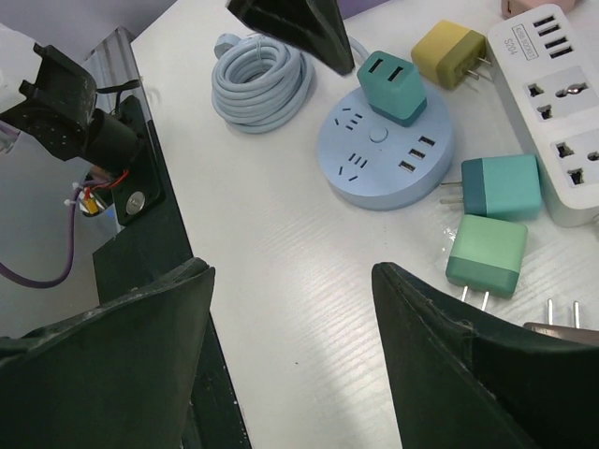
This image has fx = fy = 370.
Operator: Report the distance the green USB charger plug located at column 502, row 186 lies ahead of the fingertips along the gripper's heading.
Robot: 4 inches.
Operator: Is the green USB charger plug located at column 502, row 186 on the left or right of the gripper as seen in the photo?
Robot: Right.
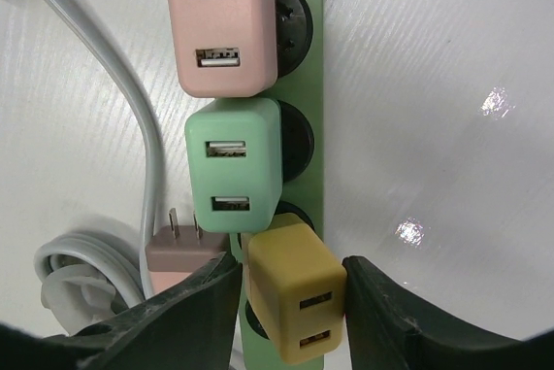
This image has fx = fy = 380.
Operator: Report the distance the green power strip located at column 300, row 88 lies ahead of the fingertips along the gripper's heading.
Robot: 2 inches.
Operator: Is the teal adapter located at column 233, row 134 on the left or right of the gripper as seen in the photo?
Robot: Left.
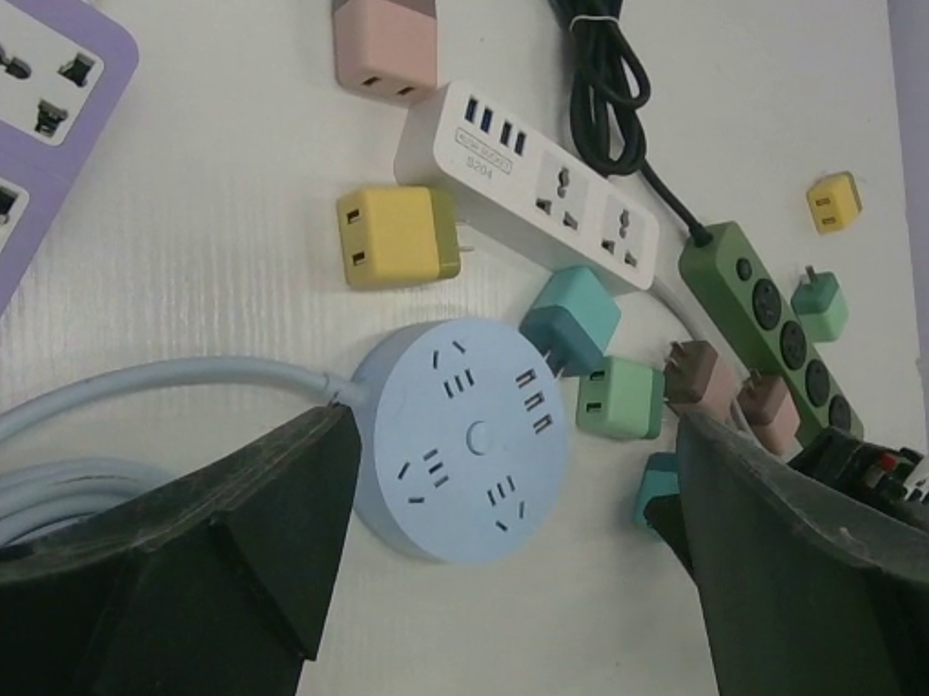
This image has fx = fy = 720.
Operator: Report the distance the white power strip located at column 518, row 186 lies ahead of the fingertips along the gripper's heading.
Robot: 7 inches.
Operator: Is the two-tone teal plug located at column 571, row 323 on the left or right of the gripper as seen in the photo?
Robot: Right.
